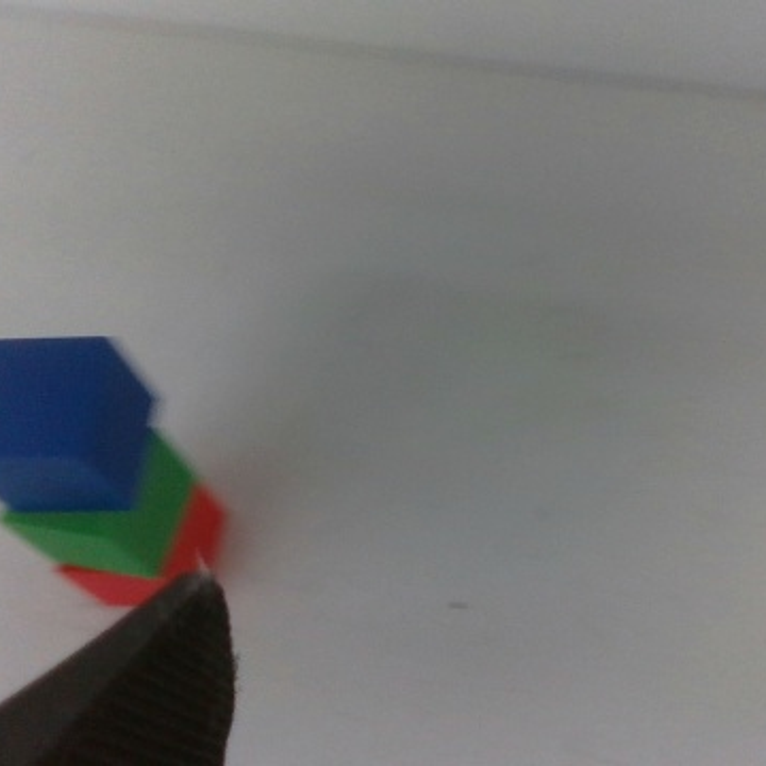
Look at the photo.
**sideways move needed to align with the green cube seen at [113, 541]?**
0.146 m left

**How far past the fingertips, in the pointing direction, is the blue cube seen at [52, 439]?**
Approximately 0.212 m

**How far ahead of the fingertips, in the direction they point, is the green cube seen at [113, 541]?**
Approximately 0.233 m

**Sideways move to line up with the blue cube seen at [52, 439], please.**
0.154 m left

